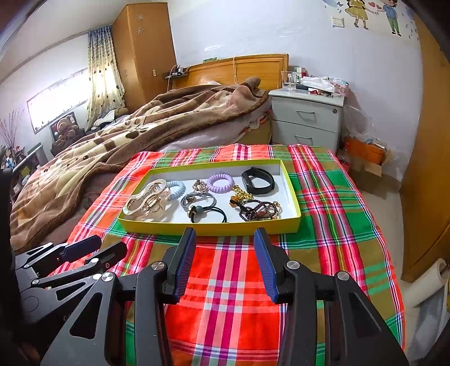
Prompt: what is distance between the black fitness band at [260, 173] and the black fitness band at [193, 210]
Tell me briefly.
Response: 0.145 m

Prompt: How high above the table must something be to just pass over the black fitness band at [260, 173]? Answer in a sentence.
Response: Its top is 0.018 m up.

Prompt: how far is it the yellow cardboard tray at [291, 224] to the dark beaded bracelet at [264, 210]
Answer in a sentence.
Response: My estimate is 0.058 m.

